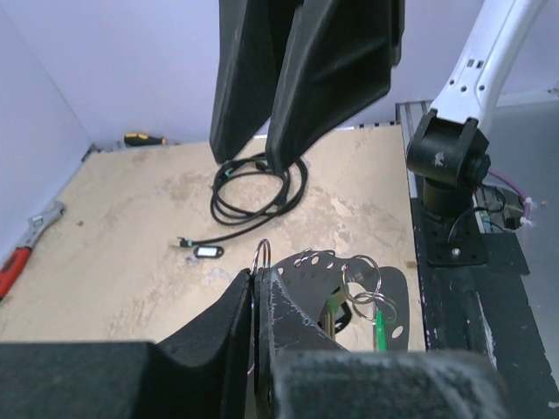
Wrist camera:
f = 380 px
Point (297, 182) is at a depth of six hundred fifty-two millimetres.
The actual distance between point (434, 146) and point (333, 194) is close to two hundred eleven millimetres.
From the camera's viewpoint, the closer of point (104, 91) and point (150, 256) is point (150, 256).
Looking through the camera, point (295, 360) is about thirty-four millimetres away.
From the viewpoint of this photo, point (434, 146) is four hundred twenty-eight millimetres away.
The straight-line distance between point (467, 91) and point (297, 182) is three hundred eleven millimetres.
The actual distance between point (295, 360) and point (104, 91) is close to nine hundred thirty-four millimetres.
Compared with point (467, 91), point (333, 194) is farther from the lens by two hundred three millimetres.
